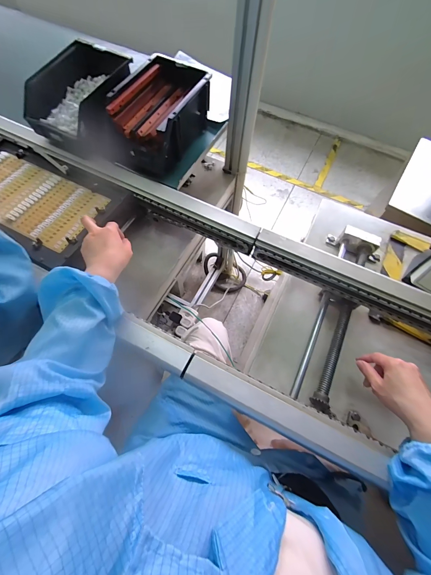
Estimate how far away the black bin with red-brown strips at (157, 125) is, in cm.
58.1
